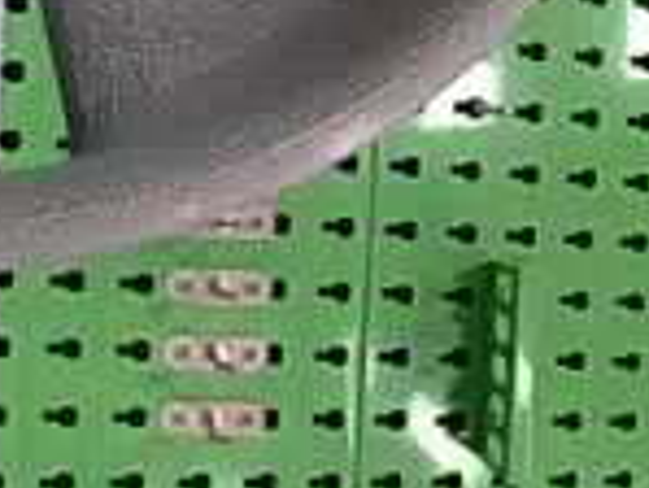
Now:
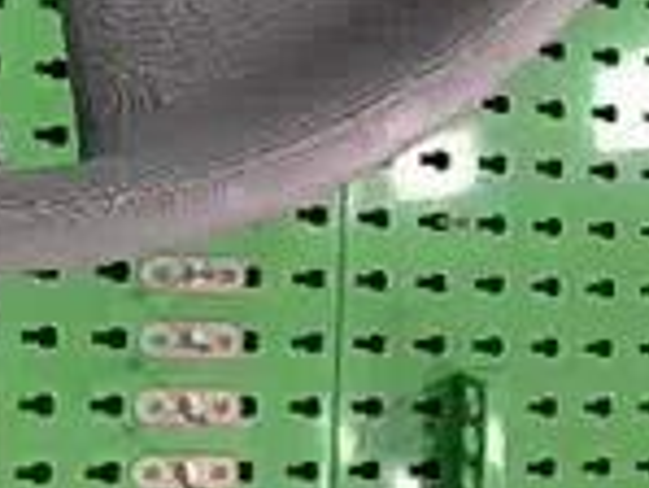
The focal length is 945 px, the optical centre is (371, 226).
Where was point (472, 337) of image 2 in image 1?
[504, 227]
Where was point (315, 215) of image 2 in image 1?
hidden
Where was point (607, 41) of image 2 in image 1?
out of view
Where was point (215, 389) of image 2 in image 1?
[245, 273]
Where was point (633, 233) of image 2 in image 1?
out of view
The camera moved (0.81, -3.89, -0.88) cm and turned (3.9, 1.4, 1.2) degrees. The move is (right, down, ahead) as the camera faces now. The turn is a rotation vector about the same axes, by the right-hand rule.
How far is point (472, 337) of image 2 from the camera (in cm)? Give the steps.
In image 1: (504, 227)
Lens distortion: small
Corrected for the turn = (504, 227) rotated by (-3.9, -1.4, -1.2) degrees = (481, 289)
Parallax in y = 289 - 337 = -48 px
Pixels from centre = 289 - 226 = 63 px
Depth = (focal length * move down - pixels from centre * move ahead) / parallax = (945 * (-3.89) - 63 * (-0.88)) / (-48) = (-3676.05 - (-55.44)) / (-48) = -3620.61 / (-48) = 75.4 cm
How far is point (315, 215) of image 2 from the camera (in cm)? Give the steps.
In image 1: hidden, so can't triangulate
Depth ≈ 72.2 cm
